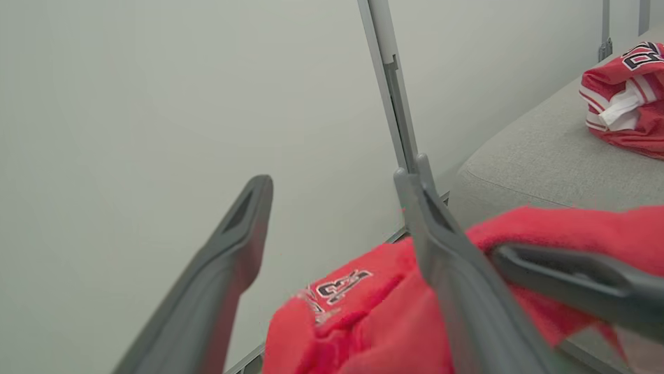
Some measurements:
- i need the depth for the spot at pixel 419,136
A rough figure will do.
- 34 in
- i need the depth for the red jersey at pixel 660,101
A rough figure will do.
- 15 in
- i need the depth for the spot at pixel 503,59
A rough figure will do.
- 38 in
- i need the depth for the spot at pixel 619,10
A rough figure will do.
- 45 in
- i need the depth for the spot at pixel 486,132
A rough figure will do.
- 40 in
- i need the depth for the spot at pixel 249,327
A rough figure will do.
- 29 in
